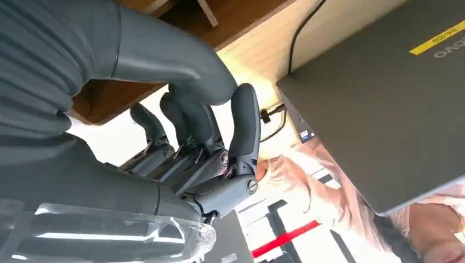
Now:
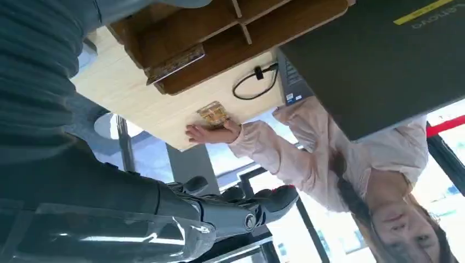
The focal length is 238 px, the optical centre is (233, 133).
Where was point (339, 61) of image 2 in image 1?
[351, 104]
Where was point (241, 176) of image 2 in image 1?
[269, 207]
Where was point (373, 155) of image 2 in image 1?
hidden
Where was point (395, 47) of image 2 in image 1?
[417, 83]
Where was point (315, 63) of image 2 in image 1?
[324, 109]
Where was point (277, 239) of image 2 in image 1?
out of view
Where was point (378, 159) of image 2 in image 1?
hidden
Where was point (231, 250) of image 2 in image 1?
out of view
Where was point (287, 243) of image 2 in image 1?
out of view
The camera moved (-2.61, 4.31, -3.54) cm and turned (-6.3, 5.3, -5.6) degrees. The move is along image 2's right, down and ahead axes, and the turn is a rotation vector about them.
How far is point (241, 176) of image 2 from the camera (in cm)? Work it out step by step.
Match in image 1: (269, 207)
Lens distortion: small
Corrected for the turn = (269, 207) rotated by (6.3, -5.3, 5.6) degrees = (240, 181)
Disparity in y = 181 - 176 = 5 px, too small to triangulate
Depth ≈ 336.7 cm
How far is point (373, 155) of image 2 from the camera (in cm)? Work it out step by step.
Match in image 1: hidden, so can't triangulate
Depth ≈ 74.7 cm
